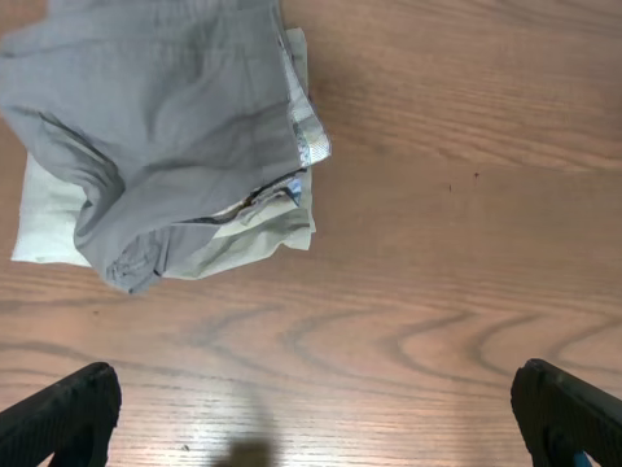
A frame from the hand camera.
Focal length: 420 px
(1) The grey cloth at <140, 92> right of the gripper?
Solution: nope
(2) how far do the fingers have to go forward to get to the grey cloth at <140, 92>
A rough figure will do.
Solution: 0.34 m
